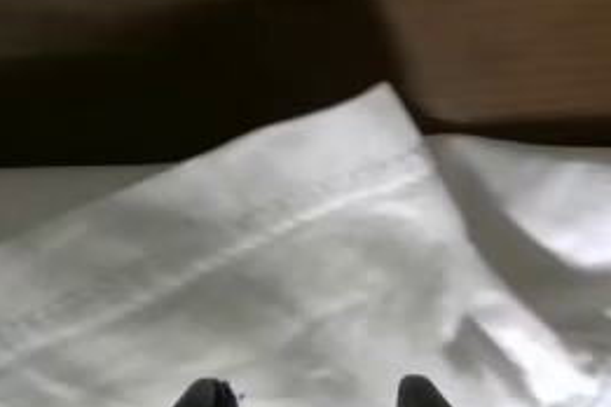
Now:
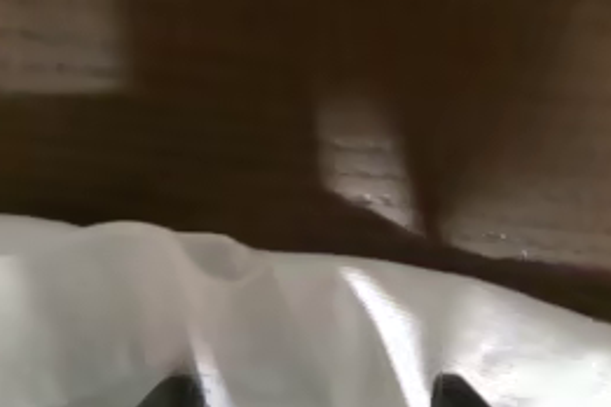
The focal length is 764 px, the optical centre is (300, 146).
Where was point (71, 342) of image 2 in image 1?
[219, 227]
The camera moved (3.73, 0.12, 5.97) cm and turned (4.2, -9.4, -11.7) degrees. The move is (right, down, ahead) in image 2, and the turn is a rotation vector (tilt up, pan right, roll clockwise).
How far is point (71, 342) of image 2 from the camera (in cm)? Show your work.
In image 1: (219, 227)
Lens distortion: small
Corrected for the turn = (219, 227) rotated by (-4.2, 9.4, 11.7) degrees = (323, 278)
Shift in x = 323 - 71 = 252 px
Pixels from centre = 323 - 300 = 23 px
Depth = (focal length · move right - pixels from centre · move ahead) / shift = (764 · 3.73 - 23 · 5.97) / 252 = (2849.72 - 137.31) / 252 = 2712.41 / 252 = 10.8 cm
